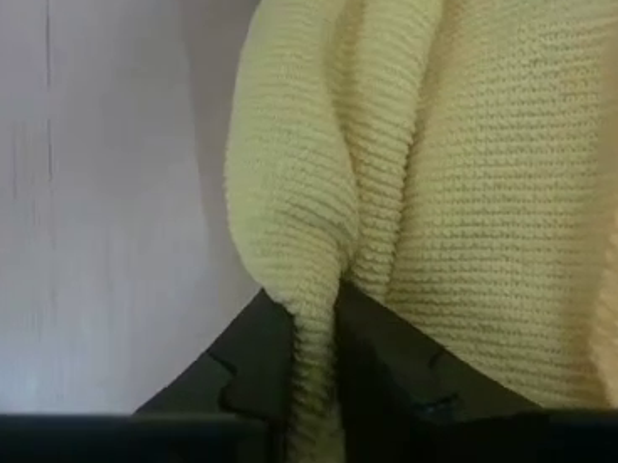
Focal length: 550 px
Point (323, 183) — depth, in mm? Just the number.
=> 98
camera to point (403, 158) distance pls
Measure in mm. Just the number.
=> 111
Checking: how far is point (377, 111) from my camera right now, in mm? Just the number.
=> 110
